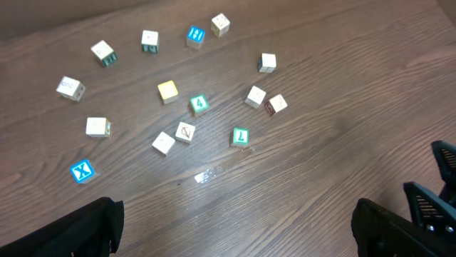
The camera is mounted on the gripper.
Printed on a clear overhead transparency and flipped over, which side of the yellow-sided cube at (167, 88) would the wooden cube at (70, 88) show up on, right or left?
a) left b) right
Answer:
b)
A hand reaching in from which edge of the photo is less likely to knock the wooden cube at (70, 88), left or right?
a) right b) left
Answer:
a)
Gripper shoves the yellow-sided cube at (167, 88) sideways, camera view: which way does it go, left or right?
a) left b) right
Answer:
a)
If I add a logo on one half, which half keeps it off the green-faced cube at (105, 53), left or right?
a) left b) right
Answer:
b)
